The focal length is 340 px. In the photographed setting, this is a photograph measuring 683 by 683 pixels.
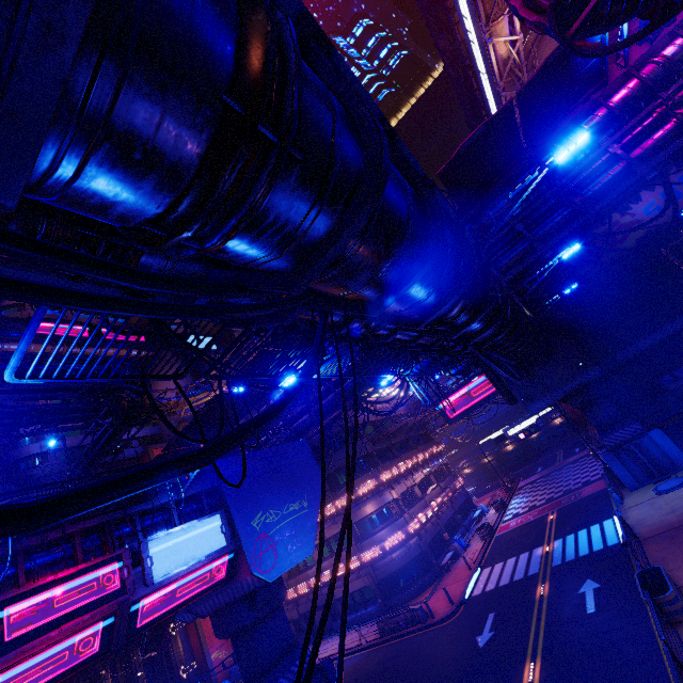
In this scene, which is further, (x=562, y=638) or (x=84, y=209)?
(x=562, y=638)

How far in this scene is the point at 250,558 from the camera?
15586 millimetres

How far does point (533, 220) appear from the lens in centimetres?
1875

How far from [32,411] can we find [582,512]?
40.7m

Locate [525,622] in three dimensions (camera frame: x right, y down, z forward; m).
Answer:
(9.05, 13.82, 16.78)

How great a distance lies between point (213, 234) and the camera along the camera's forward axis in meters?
2.38

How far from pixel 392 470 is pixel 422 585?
922 centimetres

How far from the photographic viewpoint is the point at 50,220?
2648mm

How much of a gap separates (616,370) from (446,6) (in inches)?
1590

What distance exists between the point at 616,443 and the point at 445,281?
27.9 m

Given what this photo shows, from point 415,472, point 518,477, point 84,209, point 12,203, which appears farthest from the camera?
point 518,477

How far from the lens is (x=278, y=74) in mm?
2070

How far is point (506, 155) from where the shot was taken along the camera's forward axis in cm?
1781

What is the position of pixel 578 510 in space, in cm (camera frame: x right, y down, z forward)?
(1826, 1301, 2627)

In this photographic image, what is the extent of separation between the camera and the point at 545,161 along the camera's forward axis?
8250 mm

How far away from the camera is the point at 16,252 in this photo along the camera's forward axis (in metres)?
2.02

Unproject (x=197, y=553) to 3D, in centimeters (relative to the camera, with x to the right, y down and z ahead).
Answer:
(-596, 880, 1419)

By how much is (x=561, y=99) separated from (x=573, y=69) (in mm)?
1297

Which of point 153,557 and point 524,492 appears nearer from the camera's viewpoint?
point 153,557

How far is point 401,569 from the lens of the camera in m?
29.0

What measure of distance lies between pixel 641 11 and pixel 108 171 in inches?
718

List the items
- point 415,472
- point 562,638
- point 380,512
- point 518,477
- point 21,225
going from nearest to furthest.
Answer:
point 21,225
point 562,638
point 380,512
point 415,472
point 518,477

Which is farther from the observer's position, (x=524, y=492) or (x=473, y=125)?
(x=473, y=125)
